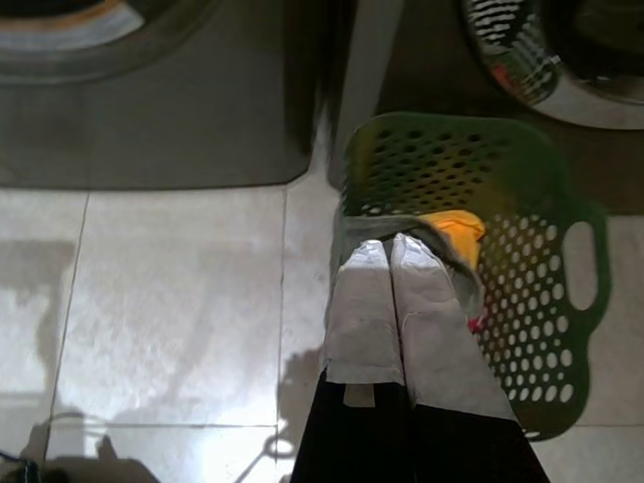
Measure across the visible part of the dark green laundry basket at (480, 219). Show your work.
Actual size ~ 34.7 cm
Edge pixels: (392, 113), (587, 347)
Size in the image = sqrt((587 - 392)**2 + (347 - 113)**2) = 305 px
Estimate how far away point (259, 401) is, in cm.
75.3
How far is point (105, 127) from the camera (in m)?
0.650
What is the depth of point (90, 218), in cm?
80.8
